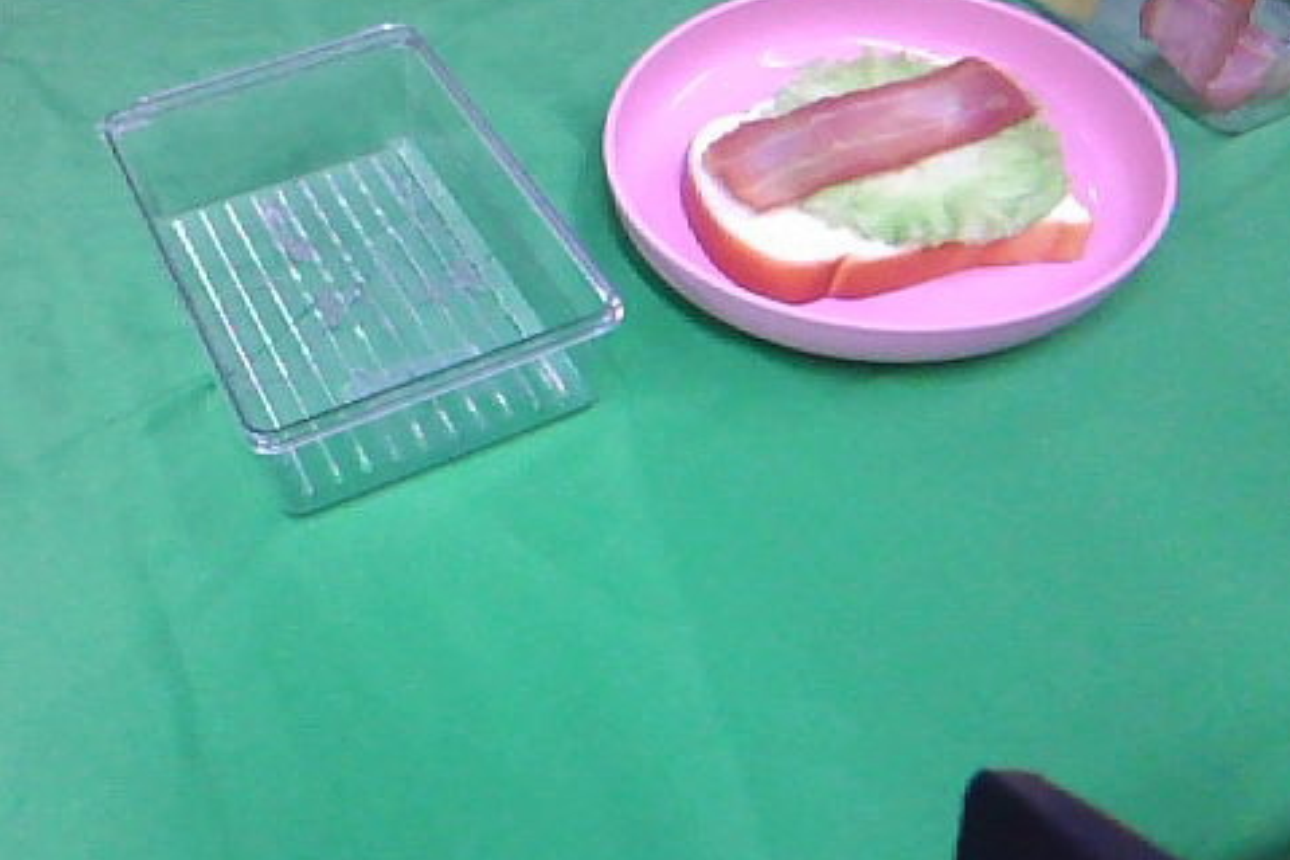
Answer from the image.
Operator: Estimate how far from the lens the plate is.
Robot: Its depth is about 22.5 in.
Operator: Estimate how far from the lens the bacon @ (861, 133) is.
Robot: Its depth is about 20.1 in.
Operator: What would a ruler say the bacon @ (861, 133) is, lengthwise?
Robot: My estimate is 5.0 in.
